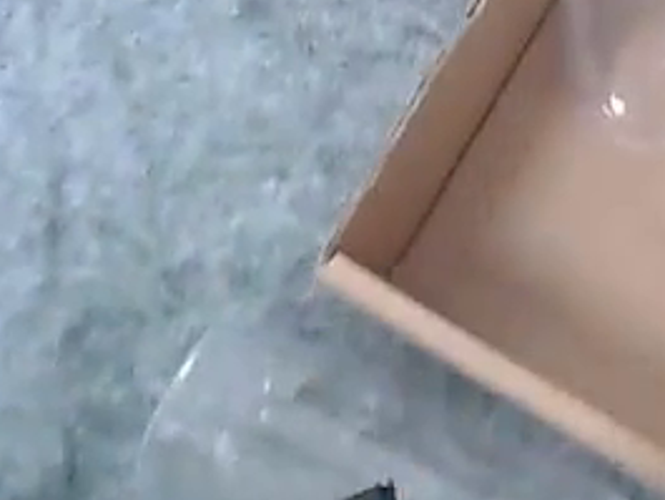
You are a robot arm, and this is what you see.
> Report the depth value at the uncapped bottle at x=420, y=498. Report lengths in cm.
That's 24.2 cm.
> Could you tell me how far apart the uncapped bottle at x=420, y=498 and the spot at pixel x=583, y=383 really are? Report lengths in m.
I get 0.044 m.
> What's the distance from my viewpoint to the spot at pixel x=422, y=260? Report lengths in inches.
That's 10.1 in.
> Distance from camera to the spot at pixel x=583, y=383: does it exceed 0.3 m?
no
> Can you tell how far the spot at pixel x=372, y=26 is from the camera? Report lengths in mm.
Estimated at 285 mm.
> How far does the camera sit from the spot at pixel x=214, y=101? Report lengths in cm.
The camera is 28.7 cm from the spot at pixel x=214, y=101.
